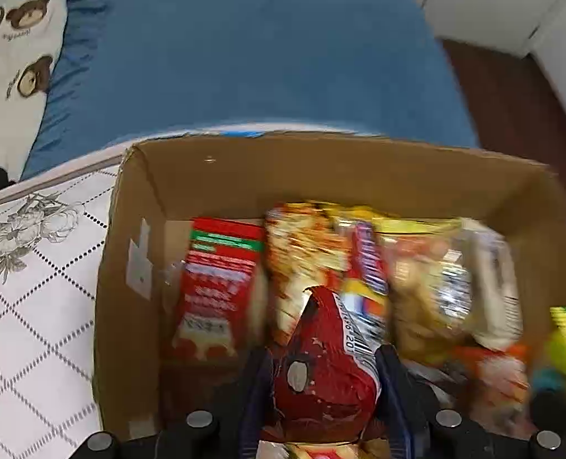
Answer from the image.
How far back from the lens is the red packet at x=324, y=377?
~92 millimetres

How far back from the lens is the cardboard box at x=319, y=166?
~232 millimetres

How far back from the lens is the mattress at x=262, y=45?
~822 millimetres

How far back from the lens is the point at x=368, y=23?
~876 millimetres

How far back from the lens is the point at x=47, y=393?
~201 millimetres

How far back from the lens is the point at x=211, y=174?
~231 millimetres

